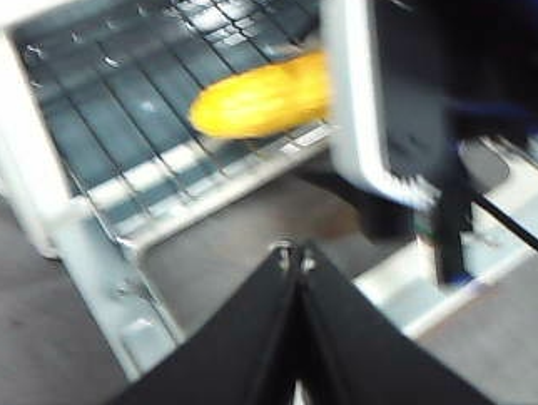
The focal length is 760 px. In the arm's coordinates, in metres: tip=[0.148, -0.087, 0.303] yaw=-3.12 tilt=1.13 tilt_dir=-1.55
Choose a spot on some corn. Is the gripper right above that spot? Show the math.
Corn: pixel (259, 96)
Spot straight below the gripper: below the image
Error right in the image ≈ -0.022 m
Error up in the image ≈ 0.236 m
Image right, in the arm's axes = (cos(yaw), sin(yaw)) = (cos(-3.12), sin(-3.12)) = (-1.000, -0.022)
Image up, in the arm's axes = (-sin(yaw), cos(yaw)) = (0.022, -1.000)
Move = error right × image right + error up × image up = -0.022 × (-1.000, -0.022) + 0.236 × (0.022, -1.000) = (0.027, -0.236) m
New position = tip + move = (0.148, -0.087) + (0.027, -0.236) = (0.175, -0.323) m
Length of the move = √(0.027² + (-0.236)²) = 0.238 m
Lined up (within 0.02 m)? 0.238 ≥ 0.02, so no
